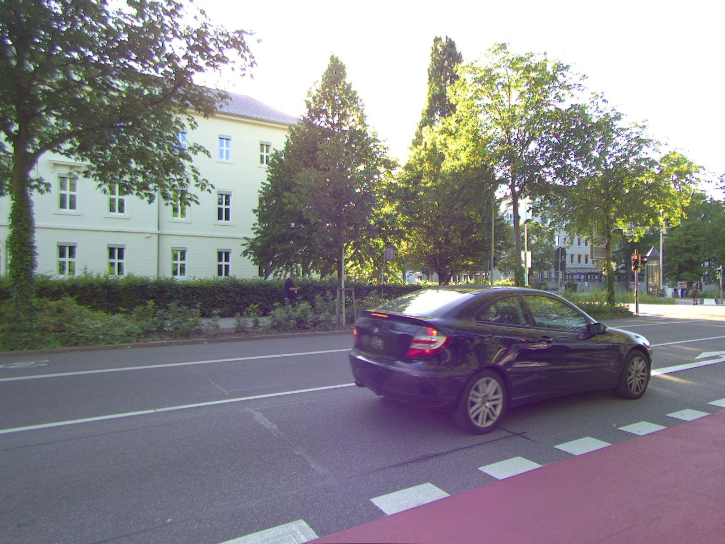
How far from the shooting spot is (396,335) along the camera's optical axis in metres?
4.04

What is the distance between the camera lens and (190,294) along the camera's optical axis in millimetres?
17563

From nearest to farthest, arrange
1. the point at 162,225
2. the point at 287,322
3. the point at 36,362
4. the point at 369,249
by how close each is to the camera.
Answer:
the point at 36,362 → the point at 287,322 → the point at 369,249 → the point at 162,225

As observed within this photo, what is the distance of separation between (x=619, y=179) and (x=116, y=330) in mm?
20677

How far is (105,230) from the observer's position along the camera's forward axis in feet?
94.5

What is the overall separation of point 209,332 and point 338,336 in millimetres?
8515

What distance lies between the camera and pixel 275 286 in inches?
757

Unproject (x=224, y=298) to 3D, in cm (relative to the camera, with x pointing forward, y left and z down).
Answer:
(1815, 557, 103)

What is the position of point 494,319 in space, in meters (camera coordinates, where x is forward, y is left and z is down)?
(4.74, -1.41, 0.49)

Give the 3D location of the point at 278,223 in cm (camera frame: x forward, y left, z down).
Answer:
(2254, 422, -233)

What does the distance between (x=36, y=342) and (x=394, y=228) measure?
1596 centimetres

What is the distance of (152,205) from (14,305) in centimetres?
2123

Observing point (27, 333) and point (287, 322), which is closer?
point (27, 333)

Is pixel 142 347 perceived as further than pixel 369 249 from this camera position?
No

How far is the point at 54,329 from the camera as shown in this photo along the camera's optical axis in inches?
416

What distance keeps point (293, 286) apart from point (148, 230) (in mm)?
17501

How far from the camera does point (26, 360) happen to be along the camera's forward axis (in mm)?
8501

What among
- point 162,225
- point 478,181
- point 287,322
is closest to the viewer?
point 287,322

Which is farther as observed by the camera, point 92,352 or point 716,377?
point 92,352

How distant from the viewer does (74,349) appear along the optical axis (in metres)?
9.88

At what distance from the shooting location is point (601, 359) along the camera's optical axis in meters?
5.36

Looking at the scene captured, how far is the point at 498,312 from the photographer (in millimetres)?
4640

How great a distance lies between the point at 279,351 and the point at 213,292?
9.45 meters
